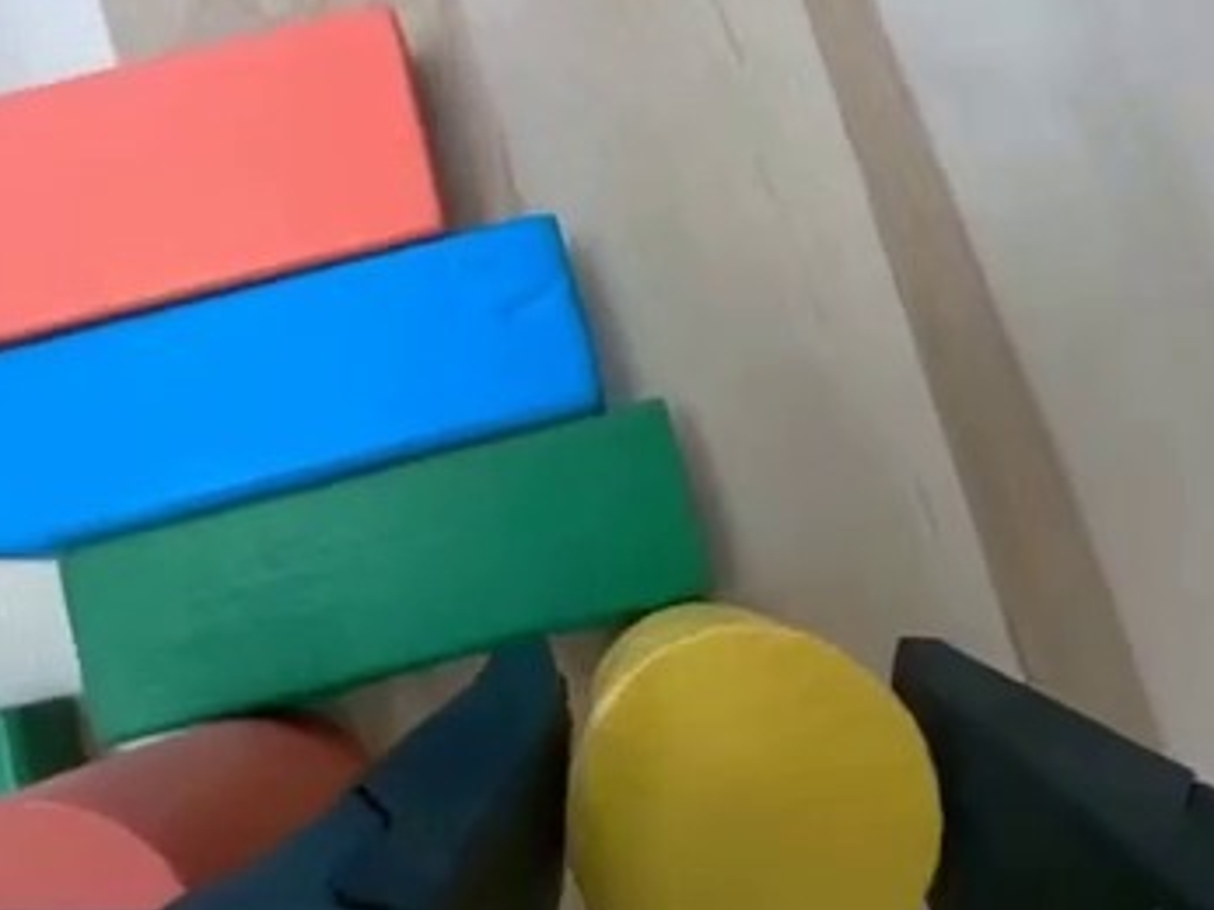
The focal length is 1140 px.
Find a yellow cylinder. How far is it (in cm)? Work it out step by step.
Pixel: (757, 789)
Edge pixels: (574, 766), (937, 857)
Apparent span = √((937 − 574)² + (857 − 766)²) = 374 px
True span ≈ 2.9 cm
Depth = focal length × true span / apparent span = 1140 × 2.9 / 374 = 8.8 cm
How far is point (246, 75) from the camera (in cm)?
13.5
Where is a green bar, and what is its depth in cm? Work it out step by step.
Pixel: (257, 607)
Edge pixels: (80, 653), (687, 497)
Apparent span = √((687 − 80)² + (653 − 497)²) = 627 px
True span ≈ 7.4 cm
Depth = focal length × true span / apparent span = 1140 × 7.4 / 627 = 13.5 cm
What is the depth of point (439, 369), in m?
0.134
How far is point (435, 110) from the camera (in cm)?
15.1
